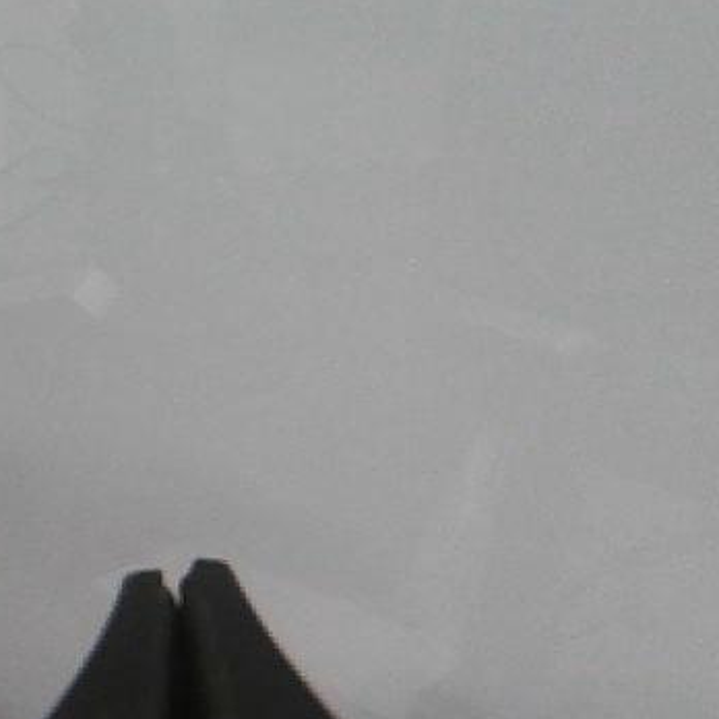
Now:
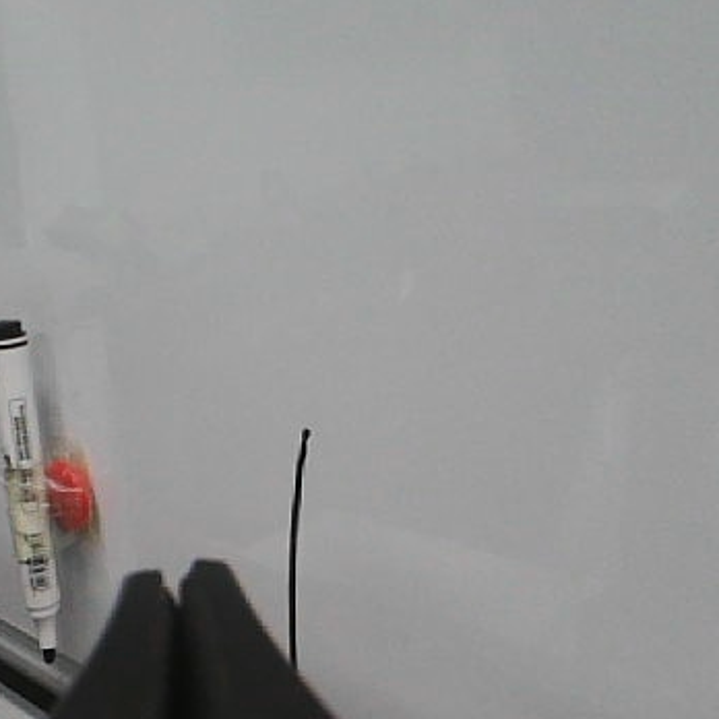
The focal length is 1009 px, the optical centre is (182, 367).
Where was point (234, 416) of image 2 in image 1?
[115, 549]
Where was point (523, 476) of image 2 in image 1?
[402, 714]
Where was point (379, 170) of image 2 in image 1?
[312, 369]
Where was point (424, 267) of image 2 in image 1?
[341, 481]
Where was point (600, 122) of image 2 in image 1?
[549, 410]
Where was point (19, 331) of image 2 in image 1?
out of view
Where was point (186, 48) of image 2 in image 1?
[130, 171]
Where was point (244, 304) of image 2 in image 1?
[146, 446]
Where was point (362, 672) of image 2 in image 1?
out of view
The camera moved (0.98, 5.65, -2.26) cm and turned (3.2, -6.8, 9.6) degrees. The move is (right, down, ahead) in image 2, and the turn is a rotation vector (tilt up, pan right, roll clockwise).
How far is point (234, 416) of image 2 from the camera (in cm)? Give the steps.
Same point in image 1: (115, 549)
Lens distortion: small
Corrected for the turn = (115, 549) rotated by (-3.2, 6.8, -9.6) degrees = (271, 607)
Shift in y = 607 − 416 = 191 px
Pixels from centre = 607 − 367 = 240 px
Depth = (focal length × move down − pixels from centre × move ahead) / shift = (1009 × 5.65 − 240 × (-2.26)) / 191 = (5700.85 − (-542.4)) / 191 = 6243.25 / 191 = 32.7 cm
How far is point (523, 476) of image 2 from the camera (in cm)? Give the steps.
Same point in image 1: (402, 714)
Lens distortion: small
Corrected for the turn = (402, 714) rotated by (-3.2, 6.8, -9.6) degrees = (601, 738)
Shift in y = 738 − 476 = 262 px
Pixels from centre = 738 − 367 = 371 px
Depth = (focal length × move down − pixels from centre × move ahead) / shift = (1009 × 5.65 − 371 × (-2.26)) / 262 = (5700.85 − (-838.46)) / 262 = 6539.31 / 262 = 25.0 cm
